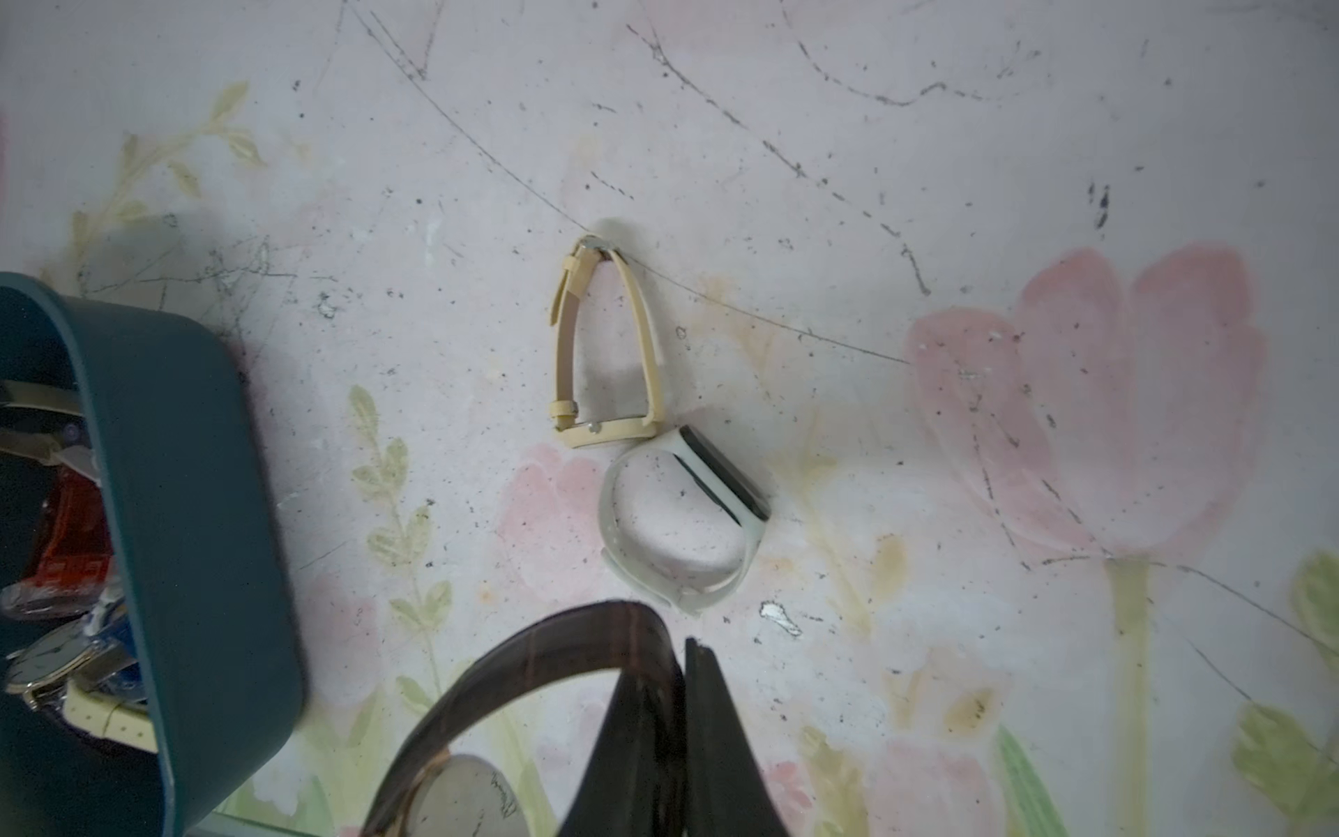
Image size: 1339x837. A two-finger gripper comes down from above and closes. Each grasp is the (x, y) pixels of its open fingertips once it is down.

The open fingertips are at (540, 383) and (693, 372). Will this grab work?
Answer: Yes

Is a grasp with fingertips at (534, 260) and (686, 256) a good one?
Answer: No

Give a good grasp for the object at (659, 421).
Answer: [[552, 464], [705, 371]]

